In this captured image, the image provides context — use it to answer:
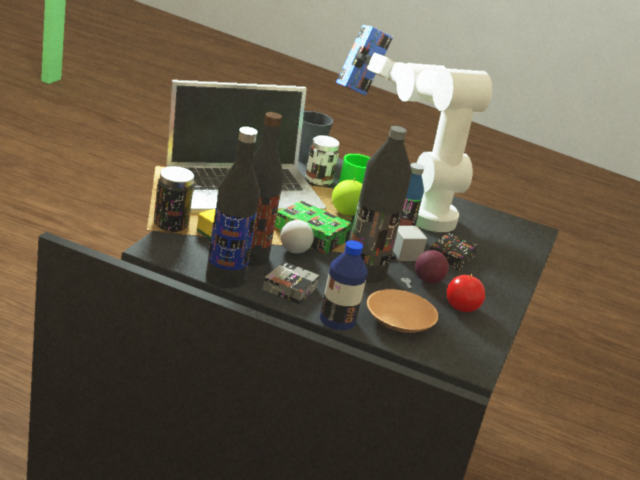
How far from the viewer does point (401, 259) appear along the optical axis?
1997 mm

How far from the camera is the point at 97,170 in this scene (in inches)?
140.07

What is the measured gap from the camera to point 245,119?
220.4cm

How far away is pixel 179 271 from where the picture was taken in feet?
5.91

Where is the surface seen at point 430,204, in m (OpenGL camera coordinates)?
(0.247, 0.079, -2.143)

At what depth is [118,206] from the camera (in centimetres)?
333.7

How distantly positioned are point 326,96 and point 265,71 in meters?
0.39

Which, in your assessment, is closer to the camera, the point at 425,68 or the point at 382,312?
the point at 382,312

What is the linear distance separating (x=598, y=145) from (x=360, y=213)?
117.88 inches

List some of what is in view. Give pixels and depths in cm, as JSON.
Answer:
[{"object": "bowl", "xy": [402, 310], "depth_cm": 181.4}, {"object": "bottle", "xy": [344, 288], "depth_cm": 168.1}]

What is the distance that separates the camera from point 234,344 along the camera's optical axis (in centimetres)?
148.4

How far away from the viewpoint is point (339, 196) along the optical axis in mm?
2102

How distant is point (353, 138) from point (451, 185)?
2.24 m

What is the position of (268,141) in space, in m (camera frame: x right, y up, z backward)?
(-0.095, 0.182, -1.769)

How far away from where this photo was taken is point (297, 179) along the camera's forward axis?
7.333 feet

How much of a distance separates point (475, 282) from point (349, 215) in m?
0.40

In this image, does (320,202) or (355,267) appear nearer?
(355,267)

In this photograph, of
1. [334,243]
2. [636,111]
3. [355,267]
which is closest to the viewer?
[355,267]
